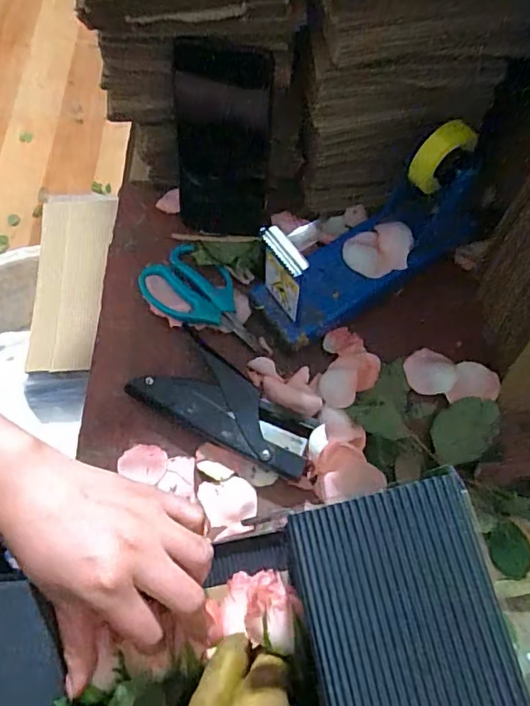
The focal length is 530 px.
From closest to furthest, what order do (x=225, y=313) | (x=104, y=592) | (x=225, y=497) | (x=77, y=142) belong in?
(x=104, y=592) → (x=225, y=497) → (x=225, y=313) → (x=77, y=142)

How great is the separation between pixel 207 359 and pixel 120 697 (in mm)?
238

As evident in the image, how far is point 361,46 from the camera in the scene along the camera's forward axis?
14.44 inches

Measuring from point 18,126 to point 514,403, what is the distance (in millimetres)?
1714

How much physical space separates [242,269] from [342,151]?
0.131 metres

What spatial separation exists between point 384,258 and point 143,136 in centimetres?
23.4

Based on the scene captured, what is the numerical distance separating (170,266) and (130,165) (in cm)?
10.6

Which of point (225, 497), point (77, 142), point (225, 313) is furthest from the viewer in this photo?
point (77, 142)

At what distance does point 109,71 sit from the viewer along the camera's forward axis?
40.3 cm

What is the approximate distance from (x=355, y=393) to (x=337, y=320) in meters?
0.066

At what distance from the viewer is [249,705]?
259 mm

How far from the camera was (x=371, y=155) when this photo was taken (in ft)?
1.489

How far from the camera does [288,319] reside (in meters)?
0.426

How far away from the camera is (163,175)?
1.656 feet

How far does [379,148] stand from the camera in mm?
448

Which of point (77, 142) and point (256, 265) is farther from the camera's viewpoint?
point (77, 142)

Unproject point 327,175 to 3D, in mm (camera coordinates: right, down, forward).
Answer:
(56, -159, 475)

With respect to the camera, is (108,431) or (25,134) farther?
(25,134)

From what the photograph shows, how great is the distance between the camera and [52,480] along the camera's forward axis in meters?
0.313

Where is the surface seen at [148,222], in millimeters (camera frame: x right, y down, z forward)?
(-112, -125, 507)

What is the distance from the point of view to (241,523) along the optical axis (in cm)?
39.6

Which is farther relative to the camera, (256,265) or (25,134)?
(25,134)

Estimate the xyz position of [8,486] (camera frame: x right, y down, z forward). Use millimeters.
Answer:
(-148, 77, 305)
